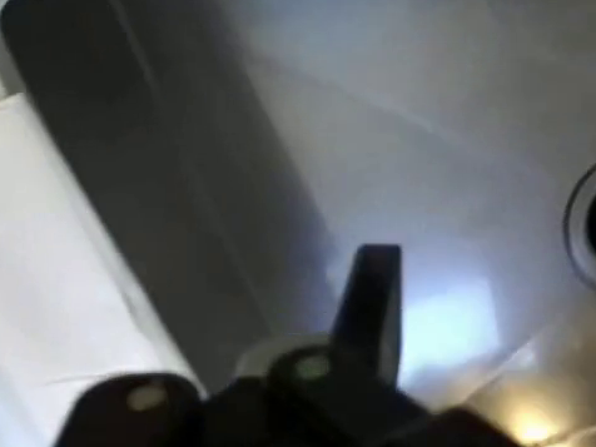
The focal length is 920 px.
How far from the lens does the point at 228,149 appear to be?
0.641 metres

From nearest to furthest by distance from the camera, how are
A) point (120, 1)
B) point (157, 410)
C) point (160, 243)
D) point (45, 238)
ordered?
point (157, 410) → point (45, 238) → point (160, 243) → point (120, 1)

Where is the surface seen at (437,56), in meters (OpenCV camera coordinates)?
(0.091, -0.109, 0.592)

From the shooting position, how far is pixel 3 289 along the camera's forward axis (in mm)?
506

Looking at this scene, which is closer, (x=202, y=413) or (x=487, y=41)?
(x=202, y=413)

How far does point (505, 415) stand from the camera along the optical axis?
666 millimetres

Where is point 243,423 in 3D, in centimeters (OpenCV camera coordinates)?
(-0.6, 2.4, 11.7)

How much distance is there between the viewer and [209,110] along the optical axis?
0.634m

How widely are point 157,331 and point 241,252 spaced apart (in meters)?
0.170

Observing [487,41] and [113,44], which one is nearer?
[487,41]

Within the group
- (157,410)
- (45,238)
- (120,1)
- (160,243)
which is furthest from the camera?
(120,1)

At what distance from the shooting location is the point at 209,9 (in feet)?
2.013

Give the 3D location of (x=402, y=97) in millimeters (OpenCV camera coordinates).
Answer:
(69, -84, 606)

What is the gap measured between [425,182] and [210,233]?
0.152 meters

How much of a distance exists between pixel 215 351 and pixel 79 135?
15.5 cm

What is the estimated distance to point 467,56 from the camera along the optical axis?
0.588 meters

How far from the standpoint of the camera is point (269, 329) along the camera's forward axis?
2.225ft

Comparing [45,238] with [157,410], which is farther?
[45,238]

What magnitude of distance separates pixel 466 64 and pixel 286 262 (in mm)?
189

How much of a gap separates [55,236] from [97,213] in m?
0.022

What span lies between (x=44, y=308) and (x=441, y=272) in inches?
10.44

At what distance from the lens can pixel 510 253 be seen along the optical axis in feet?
2.057

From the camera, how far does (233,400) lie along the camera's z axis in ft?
0.404
